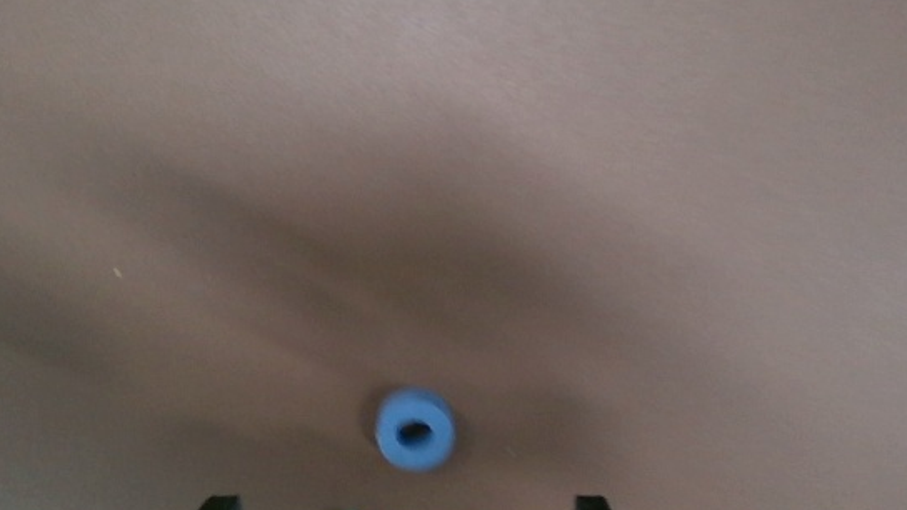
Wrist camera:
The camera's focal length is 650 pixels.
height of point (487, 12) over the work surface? 0.0 inches
